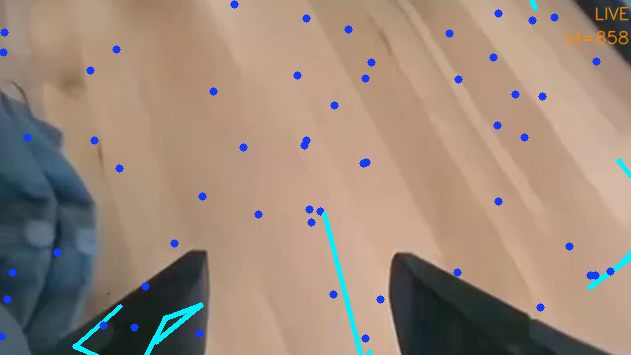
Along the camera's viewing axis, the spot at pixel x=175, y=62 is 48.2 centimetres out.
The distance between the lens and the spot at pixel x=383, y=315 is 38.1 centimetres.
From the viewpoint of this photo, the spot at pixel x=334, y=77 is 48.0 centimetres away.
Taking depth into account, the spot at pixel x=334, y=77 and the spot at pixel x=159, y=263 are 23.3 centimetres apart.
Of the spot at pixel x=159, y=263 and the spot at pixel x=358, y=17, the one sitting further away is the spot at pixel x=358, y=17.
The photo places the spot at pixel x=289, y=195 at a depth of 42.3 centimetres.
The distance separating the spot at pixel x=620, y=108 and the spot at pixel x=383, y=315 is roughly 28.7 centimetres.
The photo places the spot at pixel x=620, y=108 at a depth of 47.4 centimetres.
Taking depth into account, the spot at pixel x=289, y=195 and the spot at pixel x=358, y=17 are 20.6 centimetres apart.
